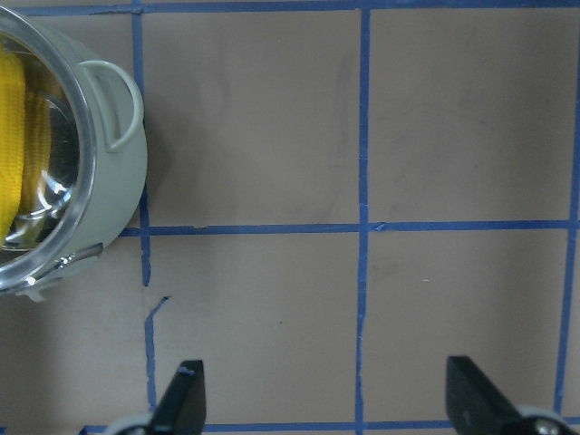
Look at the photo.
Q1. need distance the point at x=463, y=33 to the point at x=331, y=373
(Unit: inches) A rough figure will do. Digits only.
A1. 16

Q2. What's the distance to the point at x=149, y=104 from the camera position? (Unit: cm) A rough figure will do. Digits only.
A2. 46

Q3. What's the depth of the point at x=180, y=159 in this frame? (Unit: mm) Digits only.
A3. 464

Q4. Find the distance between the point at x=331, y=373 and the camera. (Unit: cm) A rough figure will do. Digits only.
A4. 50

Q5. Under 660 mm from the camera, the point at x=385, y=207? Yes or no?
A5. yes

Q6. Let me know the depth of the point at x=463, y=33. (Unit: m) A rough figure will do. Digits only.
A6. 0.45

